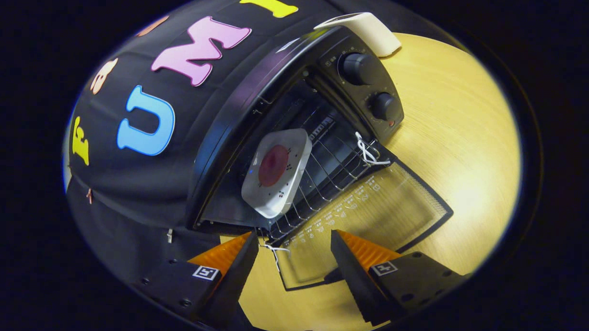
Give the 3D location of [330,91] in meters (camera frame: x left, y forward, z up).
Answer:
(-0.032, 0.123, 0.076)

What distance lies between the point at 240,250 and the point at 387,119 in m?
0.207

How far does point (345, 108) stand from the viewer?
14.2 cm

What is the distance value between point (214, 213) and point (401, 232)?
26.7 centimetres

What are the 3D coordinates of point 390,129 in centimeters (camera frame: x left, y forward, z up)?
(-13.4, 18.4, 5.9)

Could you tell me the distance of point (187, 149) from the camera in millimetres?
575

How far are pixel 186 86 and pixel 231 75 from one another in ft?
0.620

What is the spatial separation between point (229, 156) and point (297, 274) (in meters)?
0.264

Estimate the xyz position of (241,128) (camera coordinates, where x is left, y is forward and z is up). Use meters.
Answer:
(0.041, 0.113, 0.033)

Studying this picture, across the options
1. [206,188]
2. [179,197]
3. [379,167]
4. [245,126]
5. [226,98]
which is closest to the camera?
[245,126]

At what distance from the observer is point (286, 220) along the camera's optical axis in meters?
0.234

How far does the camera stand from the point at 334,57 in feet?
0.314

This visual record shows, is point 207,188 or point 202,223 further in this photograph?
point 202,223

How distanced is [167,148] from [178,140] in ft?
0.237

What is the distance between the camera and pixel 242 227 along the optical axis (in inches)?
9.00

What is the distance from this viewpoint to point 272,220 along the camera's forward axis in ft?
0.873

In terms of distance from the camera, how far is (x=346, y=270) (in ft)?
0.285

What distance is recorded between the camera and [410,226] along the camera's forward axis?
14.2 cm

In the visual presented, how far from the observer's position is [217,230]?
7.66 inches

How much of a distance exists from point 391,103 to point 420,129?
9.9cm

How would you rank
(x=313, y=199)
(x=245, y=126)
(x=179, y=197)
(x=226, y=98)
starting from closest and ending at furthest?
(x=245, y=126) → (x=313, y=199) → (x=226, y=98) → (x=179, y=197)

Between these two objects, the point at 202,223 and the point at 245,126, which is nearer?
the point at 245,126

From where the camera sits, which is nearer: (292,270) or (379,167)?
(379,167)
